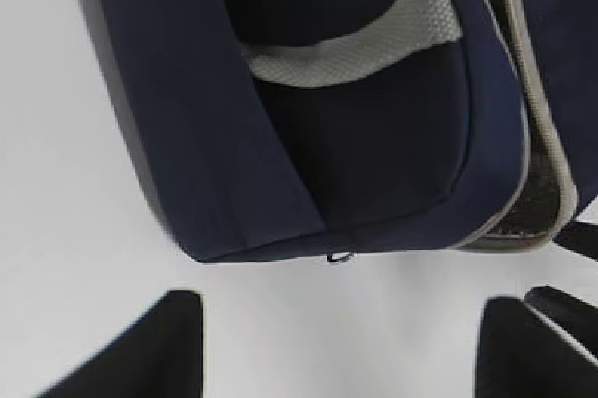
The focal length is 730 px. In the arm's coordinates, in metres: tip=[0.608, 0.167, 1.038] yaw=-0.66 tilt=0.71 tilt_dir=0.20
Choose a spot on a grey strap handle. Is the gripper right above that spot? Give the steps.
Grey strap handle: pixel (351, 43)
Where the gripper would land: (69, 317)
Error right in the image ~ 0.061 m
Error up in the image ~ 0.101 m
Image right, in the arm's axes = (cos(yaw), sin(yaw)) = (cos(-0.66), sin(-0.66)) = (0.790, -0.613)
Image up, in the arm's axes = (-sin(yaw), cos(yaw)) = (0.613, 0.790)
Move = error right * image right + error up * image up = 0.061 * (0.790, -0.613) + 0.101 * (0.613, 0.790) = (0.110, 0.042) m
New position = tip + move = (0.608, 0.167) + (0.110, 0.042) = (0.718, 0.209) m
Length of the move = sqrt(0.110**2 + 0.042**2) = 0.118 m
Lined up (within 0.02 m)? 0.118 >= 0.02, so no
